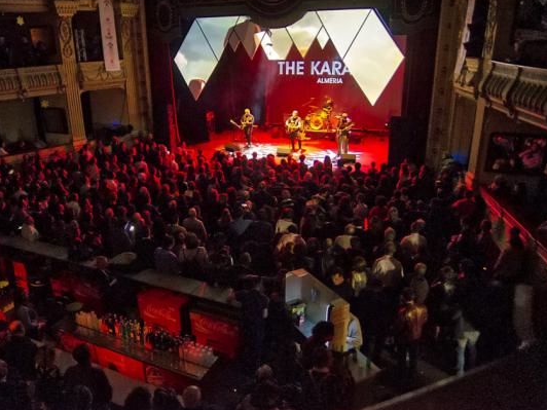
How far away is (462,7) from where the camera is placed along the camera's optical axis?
43.2 ft

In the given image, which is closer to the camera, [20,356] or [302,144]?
[20,356]

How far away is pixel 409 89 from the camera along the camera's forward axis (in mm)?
15101

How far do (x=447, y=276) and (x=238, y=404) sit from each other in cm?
325

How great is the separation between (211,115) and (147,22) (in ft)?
17.6

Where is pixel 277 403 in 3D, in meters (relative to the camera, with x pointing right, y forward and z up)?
(0.03, 4.41, -1.93)

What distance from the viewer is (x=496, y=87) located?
978 cm

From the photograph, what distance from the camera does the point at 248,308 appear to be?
5.76 metres

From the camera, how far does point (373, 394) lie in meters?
5.92

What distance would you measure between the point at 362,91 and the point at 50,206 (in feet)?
49.6

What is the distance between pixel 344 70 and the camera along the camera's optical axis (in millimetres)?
20544

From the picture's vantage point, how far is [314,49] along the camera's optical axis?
2066 centimetres

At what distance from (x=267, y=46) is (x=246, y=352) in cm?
1781

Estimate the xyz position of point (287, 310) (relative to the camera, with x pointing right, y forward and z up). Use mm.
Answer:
(169, 5616, -1308)

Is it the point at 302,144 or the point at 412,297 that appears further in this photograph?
the point at 302,144

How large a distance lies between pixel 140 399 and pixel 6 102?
1752cm

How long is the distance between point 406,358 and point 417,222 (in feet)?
6.83

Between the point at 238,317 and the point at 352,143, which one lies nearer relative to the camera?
the point at 238,317

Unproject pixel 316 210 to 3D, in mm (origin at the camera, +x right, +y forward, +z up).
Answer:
(777, 8395, -96)

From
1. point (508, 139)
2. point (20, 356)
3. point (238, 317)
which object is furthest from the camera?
point (508, 139)

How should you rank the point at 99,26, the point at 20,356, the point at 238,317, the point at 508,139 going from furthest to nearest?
1. the point at 99,26
2. the point at 508,139
3. the point at 238,317
4. the point at 20,356

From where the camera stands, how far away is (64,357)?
667cm

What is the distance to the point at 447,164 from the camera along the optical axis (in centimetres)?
1252
